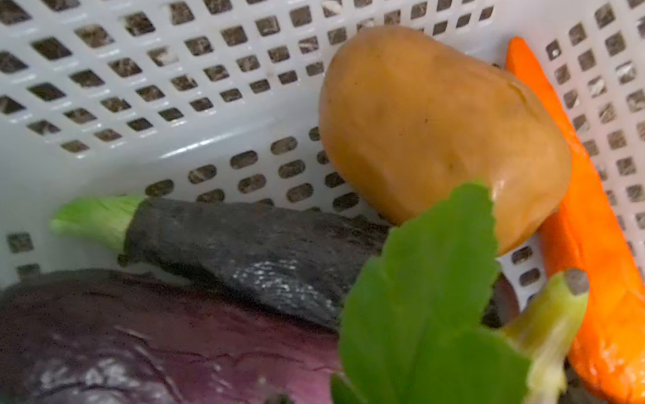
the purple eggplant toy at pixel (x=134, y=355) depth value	13.2 centimeters
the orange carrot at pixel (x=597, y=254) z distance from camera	13.8 centimeters
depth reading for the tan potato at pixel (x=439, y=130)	12.1 centimeters
